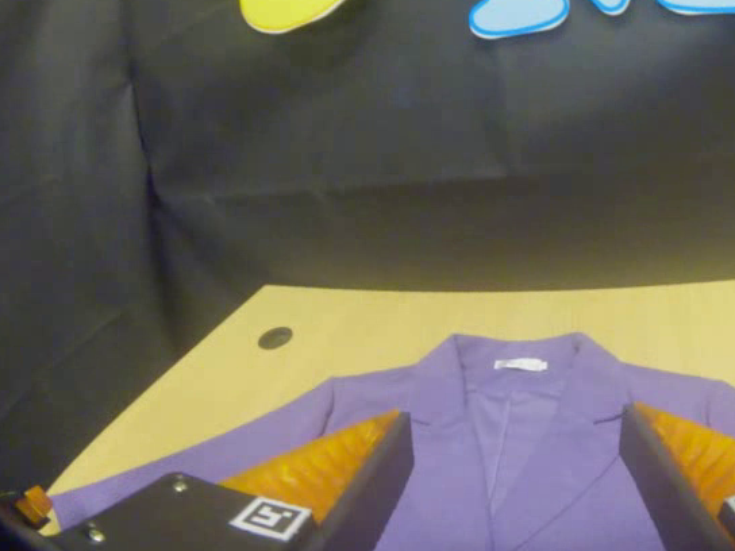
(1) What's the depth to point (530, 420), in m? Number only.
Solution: 0.345
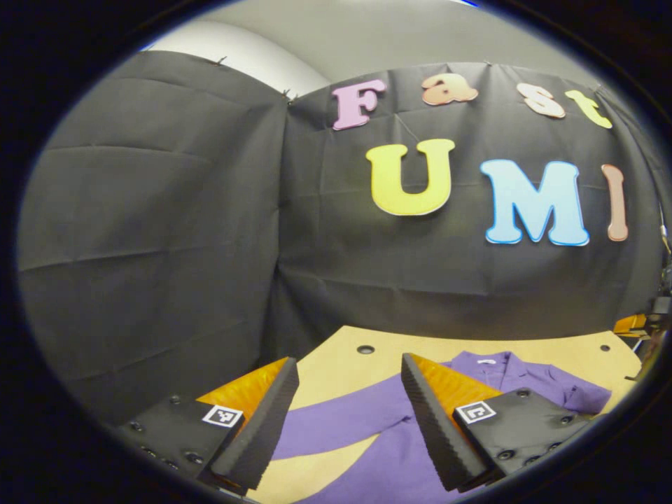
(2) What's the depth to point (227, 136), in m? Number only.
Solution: 0.605
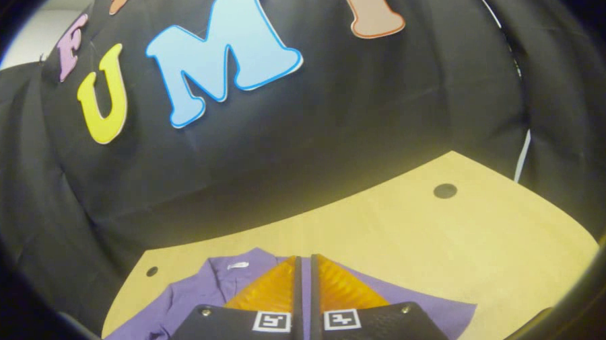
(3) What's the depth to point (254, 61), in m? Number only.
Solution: 0.382
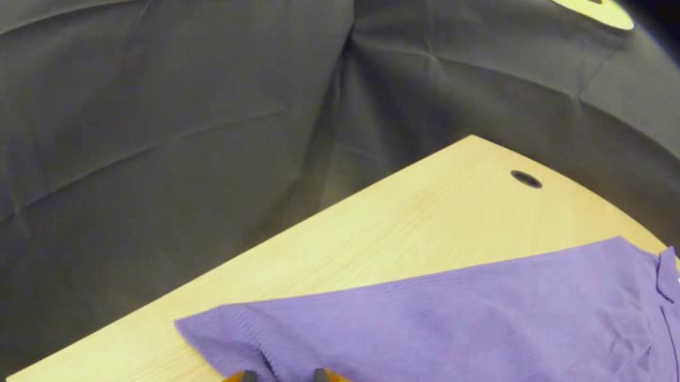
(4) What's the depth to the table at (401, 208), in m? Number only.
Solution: 0.346
